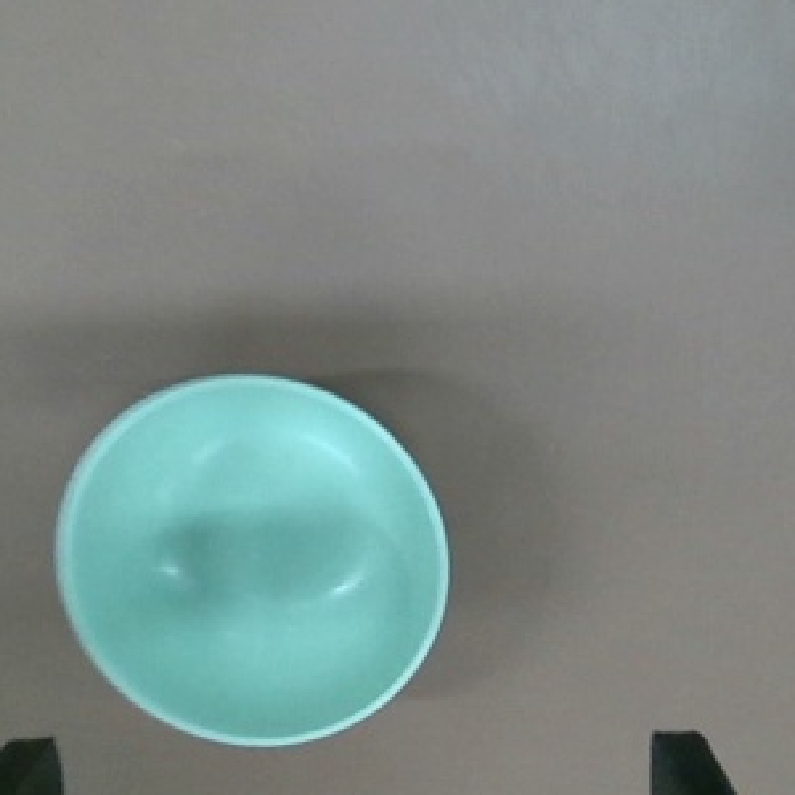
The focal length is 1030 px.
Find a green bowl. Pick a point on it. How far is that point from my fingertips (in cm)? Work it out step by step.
Where the fingertips would meet: pixel (357, 756), depth ≈ 16.4 cm
Green bowl: pixel (250, 552), depth ≈ 40.1 cm
Ahead = object depth − fingertip depth = 40.1 − 16.4 = 23.7 cm
Right of the fingertips ≈ -5.8 cm
Down from the fingertips ≈ 0.6 cm
Total distance = √(ahead² + right² + down²) = √(23.7² + (-5.8)² + 0.6²) = 24.4 cm
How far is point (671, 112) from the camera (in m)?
0.364
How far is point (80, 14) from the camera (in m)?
0.366
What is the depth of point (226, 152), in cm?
37.4
